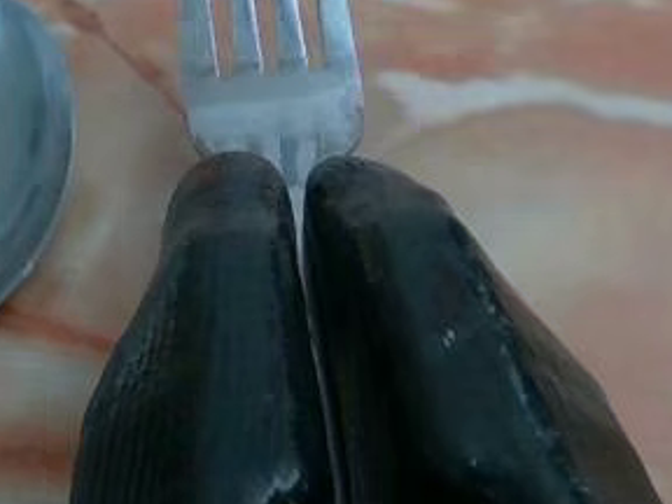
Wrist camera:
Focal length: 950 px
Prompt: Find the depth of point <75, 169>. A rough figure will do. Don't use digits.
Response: One hundred thirty-five millimetres

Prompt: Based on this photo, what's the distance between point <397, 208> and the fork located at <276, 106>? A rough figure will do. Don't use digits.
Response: Fifty-nine millimetres

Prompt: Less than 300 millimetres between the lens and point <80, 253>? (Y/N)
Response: Y

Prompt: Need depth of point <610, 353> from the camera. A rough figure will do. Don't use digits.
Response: One hundred twenty millimetres

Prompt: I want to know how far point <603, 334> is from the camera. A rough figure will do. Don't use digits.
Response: One hundred twenty-two millimetres

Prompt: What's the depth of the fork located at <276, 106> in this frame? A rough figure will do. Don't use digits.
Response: One hundred thirty-seven millimetres

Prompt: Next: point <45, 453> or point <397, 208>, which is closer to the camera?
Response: Point <397, 208>

